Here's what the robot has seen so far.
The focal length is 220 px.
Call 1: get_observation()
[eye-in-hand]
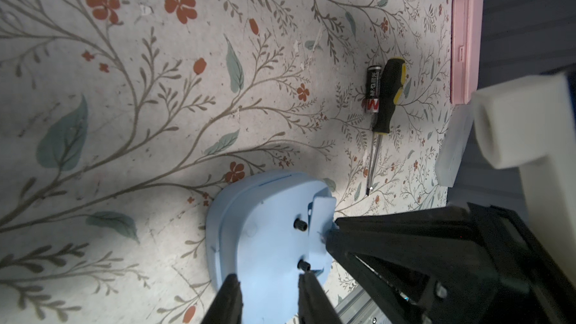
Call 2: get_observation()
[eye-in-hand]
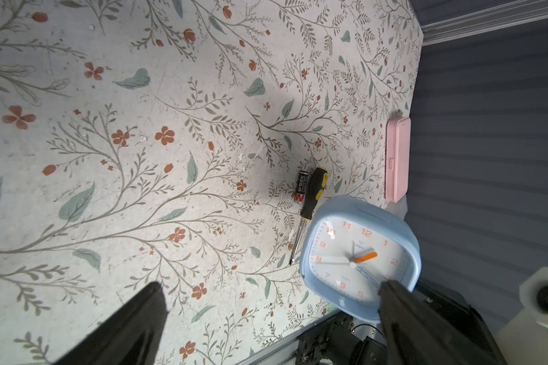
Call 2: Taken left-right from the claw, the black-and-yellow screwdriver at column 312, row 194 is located 2.6 in to the right.
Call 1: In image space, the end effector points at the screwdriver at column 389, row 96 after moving up.
